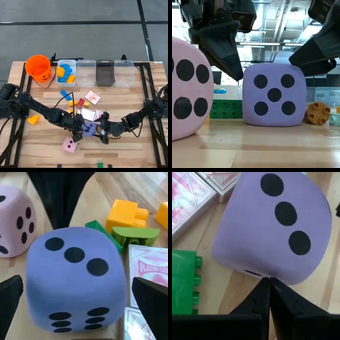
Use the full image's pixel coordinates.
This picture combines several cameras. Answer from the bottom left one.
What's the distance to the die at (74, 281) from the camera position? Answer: 0.109m.
